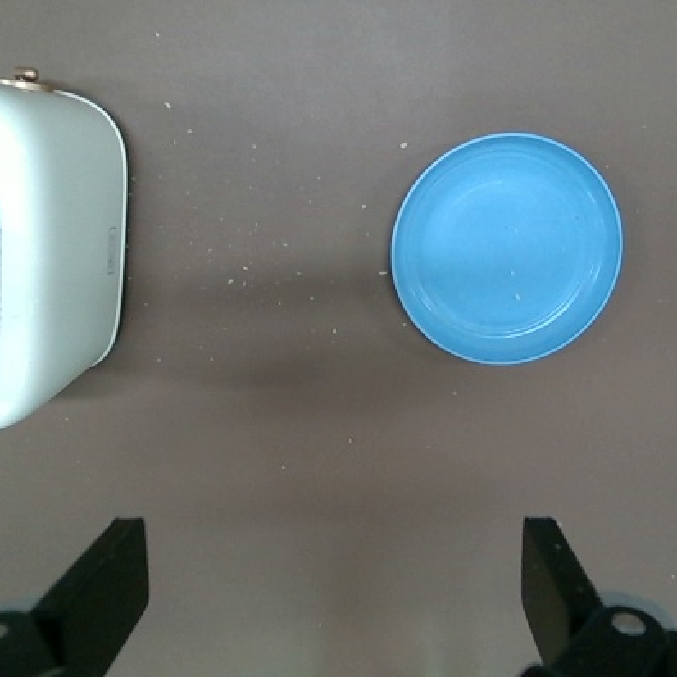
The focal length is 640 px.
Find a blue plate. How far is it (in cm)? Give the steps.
Position in the image: (507, 271)
Edge pixels: (390, 249), (623, 249)
Size in the image = 623 − 390 = 233 px
Real size ≈ 20.1 cm
Depth = focal length × real size ÷ size in the image = 640 × 20.1 ÷ 233 = 55.2 cm
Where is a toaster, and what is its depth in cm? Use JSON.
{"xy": [45, 268], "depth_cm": 39.6}
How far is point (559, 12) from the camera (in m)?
0.520
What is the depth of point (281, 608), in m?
0.633
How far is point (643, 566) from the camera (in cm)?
64.4
